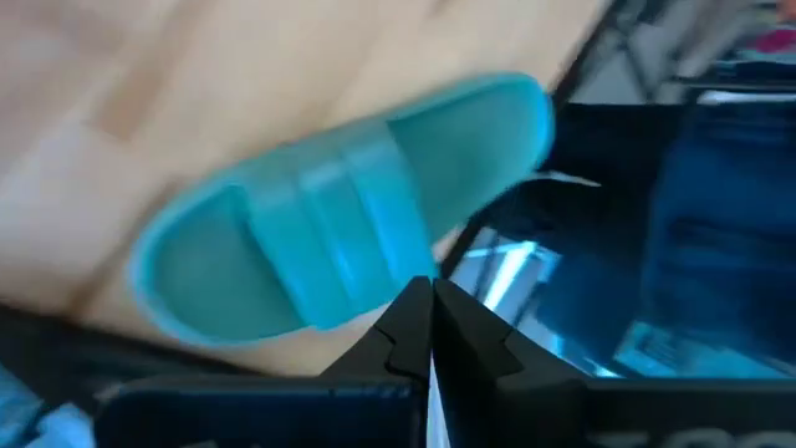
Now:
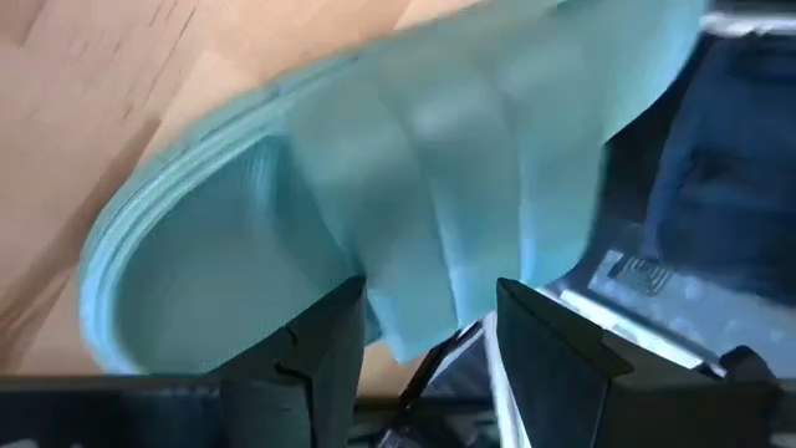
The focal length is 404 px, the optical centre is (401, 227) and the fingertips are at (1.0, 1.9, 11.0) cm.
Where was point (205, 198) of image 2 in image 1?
[197, 217]
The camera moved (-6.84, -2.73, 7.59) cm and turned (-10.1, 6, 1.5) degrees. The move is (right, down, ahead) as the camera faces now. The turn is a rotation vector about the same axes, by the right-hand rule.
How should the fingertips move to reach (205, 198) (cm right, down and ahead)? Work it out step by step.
Same point in image 1: (197, 217)
Lens distortion: small
Corrected for the turn = (197, 217) rotated by (10.1, -6, -1.5) degrees = (135, 148)
Shift in x = 135 - 205 = -70 px
Pixels from centre = 135 - 401 = -266 px
Depth = (focal length * move right - pixels from centre * move ahead) / shift = (404 * (-6.84) - (-266) * 7.59) / (-70) = (-2763.36 - (-2018.94)) / (-70) = -744.42 / (-70) = 10.6 cm
Right of the camera = (x - centre x) * depth / focal length = (205 - 401) * 10.6 / 404 = -5.1 cm
Down from the camera = (y - centre y) * depth / focal length = (198 - 227) * 10.6 / 404 = -0.8 cm
Offset = (right, down, depth) - fingertips = (-5.1, -0.8, 10.6) - (1.0, 1.9, 11.0) = (-6.1, -2.7, -0.4) cm
Between the fingers? no
